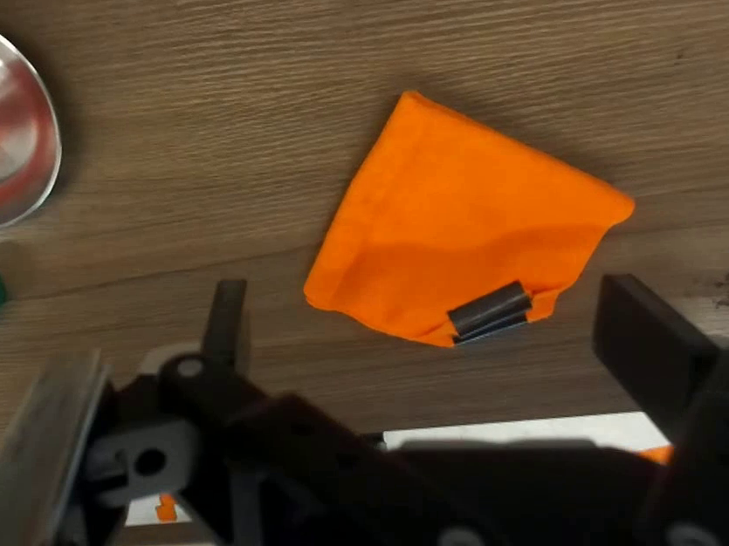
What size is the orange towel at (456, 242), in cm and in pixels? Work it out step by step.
Real size ≈ 14.1 cm
Opposite edges: (348, 191), (559, 292)
Size in the image = sqrt((559 - 348)^2 + (292 - 191)^2) = 234 px
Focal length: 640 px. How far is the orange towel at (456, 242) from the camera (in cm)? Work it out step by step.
Depth = focal length * real size / size in the image = 640 * 14.1 / 234 = 38.6 cm
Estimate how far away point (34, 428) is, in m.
0.101
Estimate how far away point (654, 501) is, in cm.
7.8
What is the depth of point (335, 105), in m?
0.387
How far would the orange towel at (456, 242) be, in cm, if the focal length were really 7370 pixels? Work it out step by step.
Depth = focal length * real size / size in the image = 7370 * 14.1 / 234 = 444.1 cm
